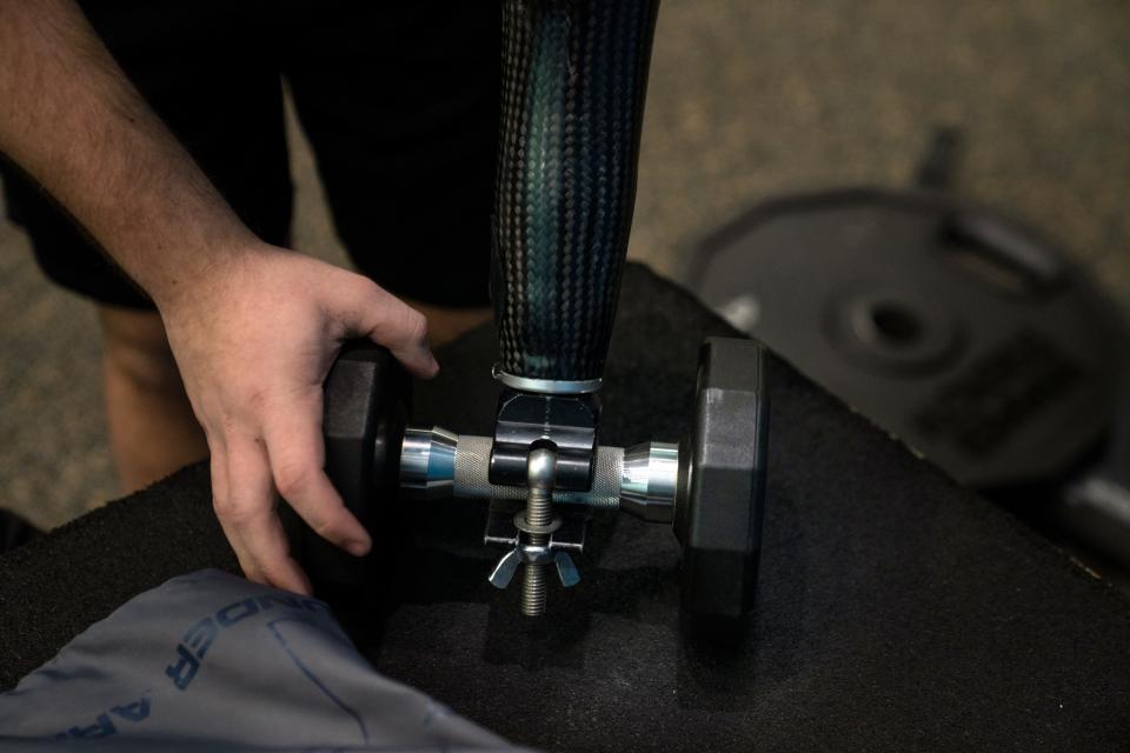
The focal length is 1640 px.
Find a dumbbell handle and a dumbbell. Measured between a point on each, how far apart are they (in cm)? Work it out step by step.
Dumbbell handle: pixel (610, 478), depth ~ 80.5 cm
Dumbbell: pixel (622, 479), depth ~ 80.6 cm
Offset across the image ~ 0.6 cm
Depth offset = 80.6 - 80.5 = 0.1 cm
Distance = sqrt(offset across the image**2 + depth offset**2) = sqrt(0.6**2 + 0.1**2) = 0.6 cm
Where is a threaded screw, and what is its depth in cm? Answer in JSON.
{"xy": [538, 519], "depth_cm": 79.0}
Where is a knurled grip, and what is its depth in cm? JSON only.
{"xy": [486, 490], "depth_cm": 81.6}
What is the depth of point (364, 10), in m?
0.963
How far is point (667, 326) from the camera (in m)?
1.021
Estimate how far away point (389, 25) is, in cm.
96.9
